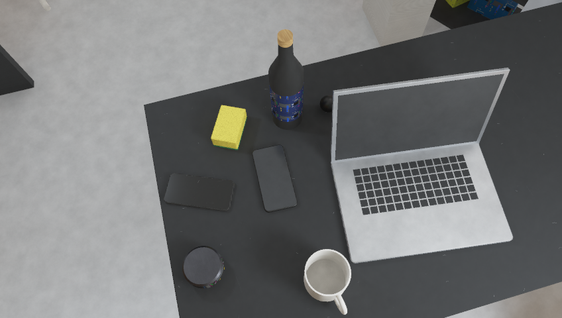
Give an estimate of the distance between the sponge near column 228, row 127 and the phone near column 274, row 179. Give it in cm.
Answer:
The straight-line distance between the sponge near column 228, row 127 and the phone near column 274, row 179 is 16.6 cm.
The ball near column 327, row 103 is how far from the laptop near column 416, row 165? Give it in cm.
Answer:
The ball near column 327, row 103 lies at a distance from the laptop near column 416, row 165 of about 25.8 cm.
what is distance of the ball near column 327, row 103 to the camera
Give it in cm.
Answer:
The ball near column 327, row 103 is at a depth of 106.2 cm.
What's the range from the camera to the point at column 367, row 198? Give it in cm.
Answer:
The point at column 367, row 198 is at a depth of 98.5 cm.
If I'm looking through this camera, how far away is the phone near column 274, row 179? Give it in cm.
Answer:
From the lens, the phone near column 274, row 179 is about 101.5 cm away.
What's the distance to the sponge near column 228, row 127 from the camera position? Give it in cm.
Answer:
From where the picture was taken, the sponge near column 228, row 127 is about 104.0 cm away.
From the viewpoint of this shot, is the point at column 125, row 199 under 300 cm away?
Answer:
Yep.
